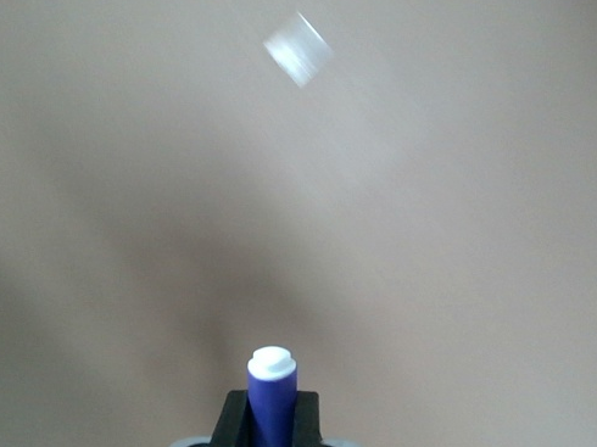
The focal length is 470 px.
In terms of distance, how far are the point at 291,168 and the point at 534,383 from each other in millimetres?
221

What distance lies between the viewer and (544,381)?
0.32 m

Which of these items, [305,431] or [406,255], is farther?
[406,255]

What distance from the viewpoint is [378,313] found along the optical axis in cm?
30.8

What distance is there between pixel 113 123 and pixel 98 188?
0.04m

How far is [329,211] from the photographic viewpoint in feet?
0.98

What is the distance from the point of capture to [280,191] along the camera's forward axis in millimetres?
295

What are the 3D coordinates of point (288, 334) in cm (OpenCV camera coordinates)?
(-0.7, 7.3, 30.8)

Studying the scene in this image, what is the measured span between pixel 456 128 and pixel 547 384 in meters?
0.19

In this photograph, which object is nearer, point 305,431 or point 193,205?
point 305,431

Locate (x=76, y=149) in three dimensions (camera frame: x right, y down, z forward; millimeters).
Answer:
(-135, -45, 289)

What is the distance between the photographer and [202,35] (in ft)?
0.92

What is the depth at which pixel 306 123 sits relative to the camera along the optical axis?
290mm

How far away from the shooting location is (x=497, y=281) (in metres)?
0.31

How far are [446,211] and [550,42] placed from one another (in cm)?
11.8

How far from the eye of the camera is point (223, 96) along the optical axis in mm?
286

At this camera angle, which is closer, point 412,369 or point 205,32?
point 205,32

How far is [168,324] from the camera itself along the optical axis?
0.30 metres

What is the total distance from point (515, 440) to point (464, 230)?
6.17 inches

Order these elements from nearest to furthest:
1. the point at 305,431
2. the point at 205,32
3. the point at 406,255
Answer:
the point at 305,431, the point at 205,32, the point at 406,255

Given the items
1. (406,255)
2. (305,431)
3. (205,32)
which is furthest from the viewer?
(406,255)

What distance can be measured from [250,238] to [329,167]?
6.6 centimetres

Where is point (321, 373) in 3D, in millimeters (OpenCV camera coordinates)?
(15, 101, 313)
